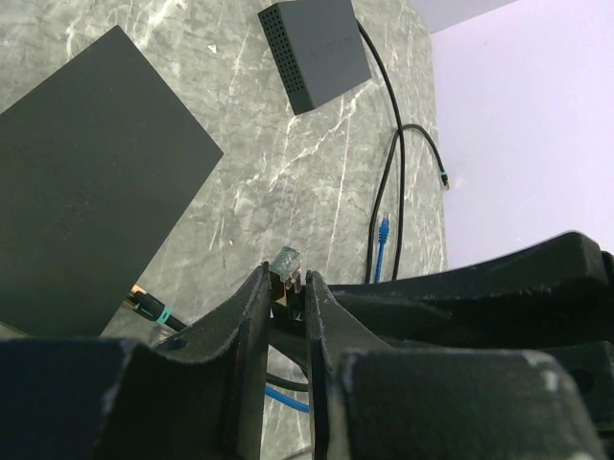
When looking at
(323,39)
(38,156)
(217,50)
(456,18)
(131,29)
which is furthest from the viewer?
(456,18)

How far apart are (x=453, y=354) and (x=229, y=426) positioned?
4.8cm

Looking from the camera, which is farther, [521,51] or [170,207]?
[521,51]

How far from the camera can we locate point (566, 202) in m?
0.676

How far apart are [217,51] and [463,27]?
27.24 inches

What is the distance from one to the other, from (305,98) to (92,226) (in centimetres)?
24.3

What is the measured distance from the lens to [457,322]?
5.46 inches

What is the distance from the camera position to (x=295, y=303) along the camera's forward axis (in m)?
0.147

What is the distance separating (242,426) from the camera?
7.5cm

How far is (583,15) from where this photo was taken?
2.183 ft

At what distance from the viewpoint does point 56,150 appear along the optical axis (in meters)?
0.182

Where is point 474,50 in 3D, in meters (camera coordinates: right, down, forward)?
(0.351, -0.379, 0.773)

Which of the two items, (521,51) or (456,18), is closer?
(521,51)

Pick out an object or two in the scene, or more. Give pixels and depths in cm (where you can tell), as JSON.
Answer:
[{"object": "loose blue plug", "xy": [382, 228], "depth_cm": 50.1}, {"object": "clear plug", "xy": [286, 263]}]

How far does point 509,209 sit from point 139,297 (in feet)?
2.357

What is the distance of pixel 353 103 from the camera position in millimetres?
491

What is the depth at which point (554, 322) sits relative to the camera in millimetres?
121

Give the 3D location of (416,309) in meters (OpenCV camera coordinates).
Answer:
(0.042, 0.029, 0.140)
